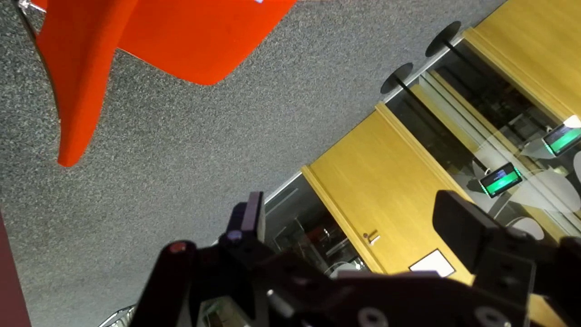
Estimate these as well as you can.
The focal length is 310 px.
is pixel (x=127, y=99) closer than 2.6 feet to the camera no
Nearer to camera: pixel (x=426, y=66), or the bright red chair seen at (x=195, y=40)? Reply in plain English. It looks like the bright red chair seen at (x=195, y=40) is nearer.
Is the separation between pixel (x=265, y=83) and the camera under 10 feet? yes
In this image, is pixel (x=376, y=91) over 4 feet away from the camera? yes
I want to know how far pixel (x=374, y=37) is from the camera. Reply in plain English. Depth: 6.4 feet.
